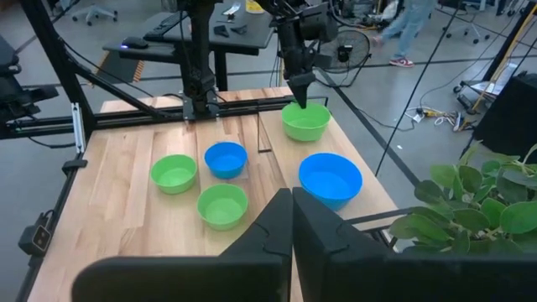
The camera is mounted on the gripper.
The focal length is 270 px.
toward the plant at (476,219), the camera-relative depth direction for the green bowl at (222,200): closer
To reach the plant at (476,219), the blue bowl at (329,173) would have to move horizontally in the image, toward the right.
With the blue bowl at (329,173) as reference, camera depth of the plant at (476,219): closer.
